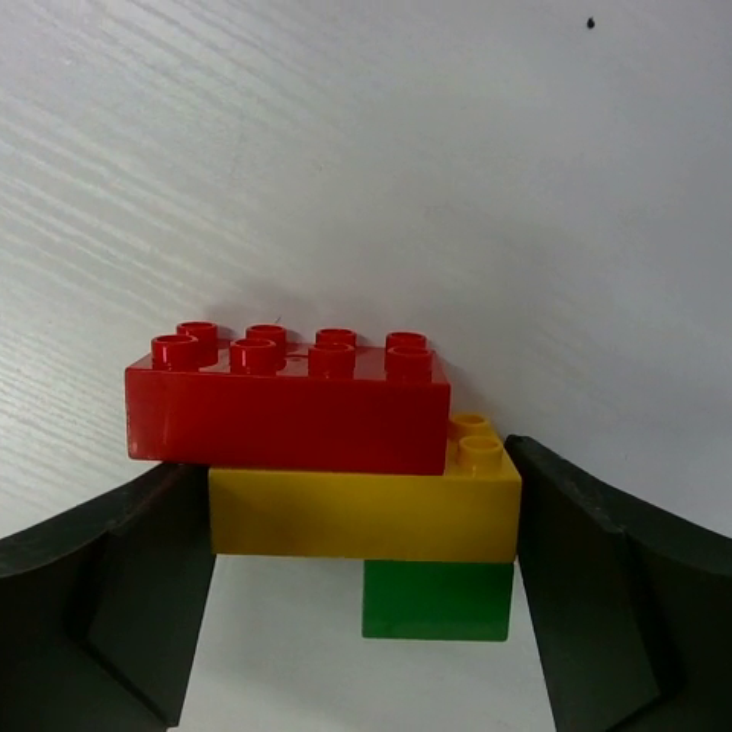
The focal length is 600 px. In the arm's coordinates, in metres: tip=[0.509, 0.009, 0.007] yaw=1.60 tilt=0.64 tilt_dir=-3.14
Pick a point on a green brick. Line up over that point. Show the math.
Green brick: pixel (421, 601)
Where the gripper would land: (363, 447)
Gap right in the image ~ 0.011 m
Gap up in the image ~ -0.022 m
Image right, in the arm's axes = (cos(yaw), sin(yaw)) = (cos(1.60), sin(1.60)) = (-0.029, 1.000)
Image up, in the arm's axes = (-sin(yaw), cos(yaw)) = (-1.000, -0.029)
Move = gap right * image right + gap up * image up = 0.011 * (-0.029, 1.000) + (-0.022) * (-1.000, -0.029) = (0.022, 0.012) m
New position = tip + move = (0.509, 0.009) + (0.022, 0.012) = (0.531, 0.021) m
Distance to move = sqrt(0.022**2 + 0.012**2) = 0.025 m
Lined up before moving (within 0.02 m)? 0.025 >= 0.02, so no
